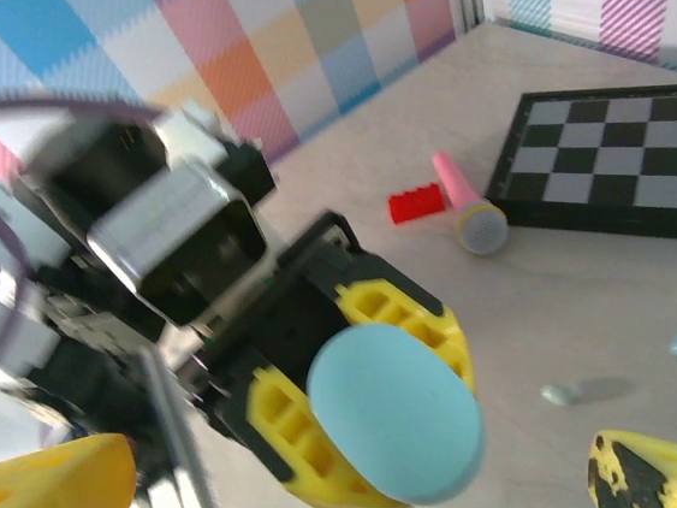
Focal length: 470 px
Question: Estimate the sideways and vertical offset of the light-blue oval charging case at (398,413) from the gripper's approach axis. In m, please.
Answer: right: 0.012 metres and down: 0.022 metres

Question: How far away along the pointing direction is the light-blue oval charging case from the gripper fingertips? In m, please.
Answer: 0.037 metres

